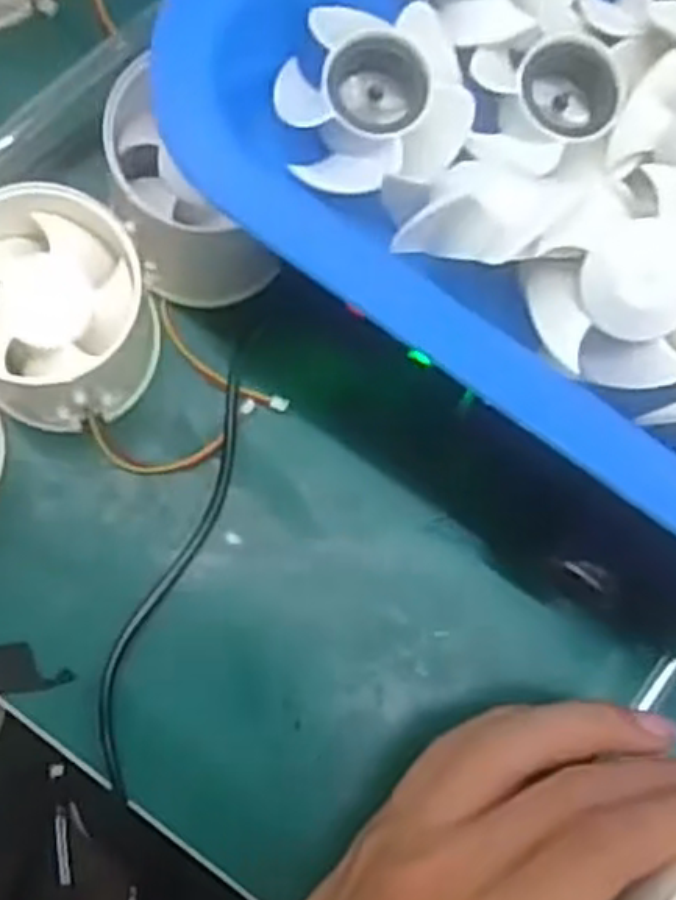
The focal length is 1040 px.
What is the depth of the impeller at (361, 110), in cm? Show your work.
Edges: (273, 102), (475, 102)
Physical size: about 4.6 cm
Apparent size = 475 - 273 = 202 px
Distance = focal length * physical size / apparent size = 1040 * 4.6 / 202 = 23.7 cm
